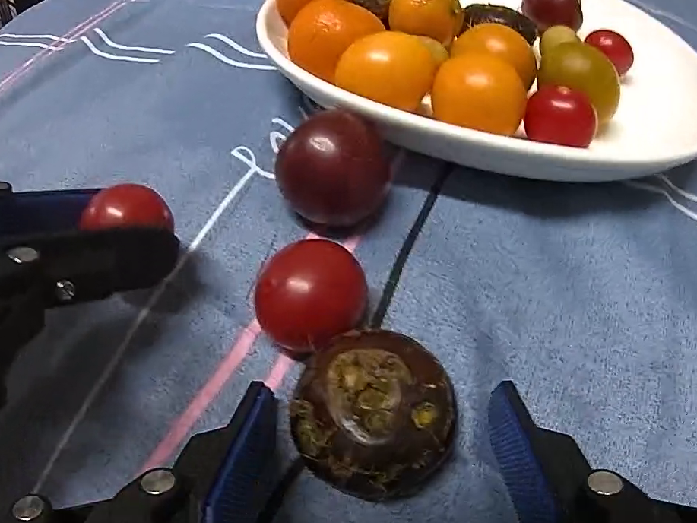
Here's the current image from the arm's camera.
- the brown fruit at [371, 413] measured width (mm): 40
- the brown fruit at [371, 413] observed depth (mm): 103
